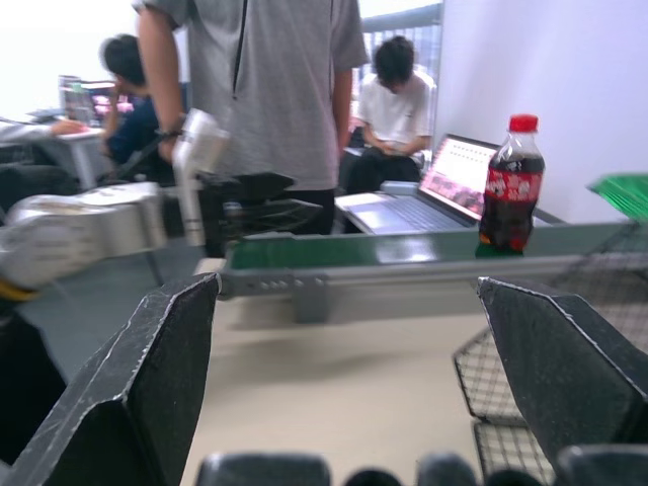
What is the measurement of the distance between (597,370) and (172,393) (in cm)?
7.2

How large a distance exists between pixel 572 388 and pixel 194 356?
0.072 metres

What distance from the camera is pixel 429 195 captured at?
1225mm

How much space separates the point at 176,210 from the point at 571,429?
38.8cm

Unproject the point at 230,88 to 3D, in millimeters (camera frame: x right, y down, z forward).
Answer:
(-199, -344, 885)

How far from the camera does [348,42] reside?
91.3cm

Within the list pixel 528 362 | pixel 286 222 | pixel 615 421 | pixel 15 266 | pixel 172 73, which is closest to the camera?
pixel 615 421

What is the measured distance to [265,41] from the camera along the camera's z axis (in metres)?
0.863

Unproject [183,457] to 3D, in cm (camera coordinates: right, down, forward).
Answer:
(-2.6, 4.2, 7.7)

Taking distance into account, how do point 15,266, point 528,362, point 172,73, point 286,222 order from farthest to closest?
point 172,73, point 286,222, point 15,266, point 528,362

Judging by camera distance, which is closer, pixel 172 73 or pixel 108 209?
pixel 108 209

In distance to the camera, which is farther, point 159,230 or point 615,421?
point 159,230

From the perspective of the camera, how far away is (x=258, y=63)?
0.871m

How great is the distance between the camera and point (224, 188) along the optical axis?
1.219 ft

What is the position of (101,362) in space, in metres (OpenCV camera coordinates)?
(-0.035, 0.019, 0.063)

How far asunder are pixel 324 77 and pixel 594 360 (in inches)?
36.62

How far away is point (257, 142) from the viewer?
906 millimetres

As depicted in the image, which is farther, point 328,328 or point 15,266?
point 328,328

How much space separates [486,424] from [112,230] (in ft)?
1.165

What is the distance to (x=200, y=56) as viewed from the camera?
0.875 m

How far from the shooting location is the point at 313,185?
94.1 cm

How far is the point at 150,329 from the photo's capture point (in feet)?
0.223

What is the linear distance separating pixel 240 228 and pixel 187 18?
69.9cm
